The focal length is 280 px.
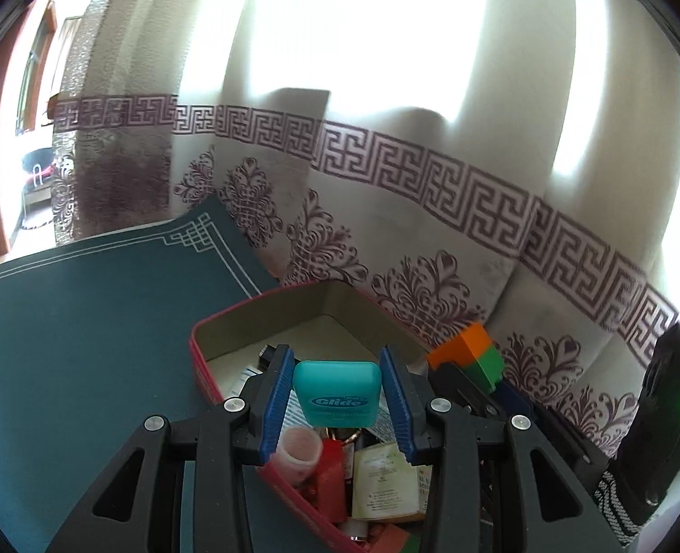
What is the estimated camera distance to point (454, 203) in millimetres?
183

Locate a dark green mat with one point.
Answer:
[91, 341]

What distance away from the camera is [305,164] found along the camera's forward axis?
29.0 cm

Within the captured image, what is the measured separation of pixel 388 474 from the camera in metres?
0.129

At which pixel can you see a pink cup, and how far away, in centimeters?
(298, 451), 12.7 centimeters

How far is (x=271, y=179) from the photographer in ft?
1.081

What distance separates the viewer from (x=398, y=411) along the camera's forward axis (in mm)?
82

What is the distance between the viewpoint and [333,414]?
0.119m

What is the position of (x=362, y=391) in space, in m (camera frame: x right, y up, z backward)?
(0.009, -0.047, -0.106)

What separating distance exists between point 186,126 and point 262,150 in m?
0.157

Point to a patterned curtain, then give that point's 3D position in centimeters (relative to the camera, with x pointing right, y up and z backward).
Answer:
[429, 205], at (7.1, 5.6, -20.7)

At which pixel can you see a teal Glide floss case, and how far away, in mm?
(336, 393), 107 mm

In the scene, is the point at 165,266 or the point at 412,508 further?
the point at 165,266

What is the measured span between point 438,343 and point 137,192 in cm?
46.2

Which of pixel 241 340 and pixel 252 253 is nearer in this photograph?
pixel 241 340

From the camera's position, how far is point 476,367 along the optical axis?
14.0 centimetres

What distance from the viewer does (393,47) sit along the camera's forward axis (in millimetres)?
173

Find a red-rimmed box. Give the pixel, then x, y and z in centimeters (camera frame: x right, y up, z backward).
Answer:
(248, 307), at (-7.8, -2.6, -22.6)

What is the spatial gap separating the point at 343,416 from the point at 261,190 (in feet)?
1.022

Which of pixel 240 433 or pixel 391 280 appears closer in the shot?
pixel 240 433

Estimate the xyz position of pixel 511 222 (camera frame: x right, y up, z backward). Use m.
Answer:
(0.115, 0.036, -0.156)

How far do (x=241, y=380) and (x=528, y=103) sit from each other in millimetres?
304
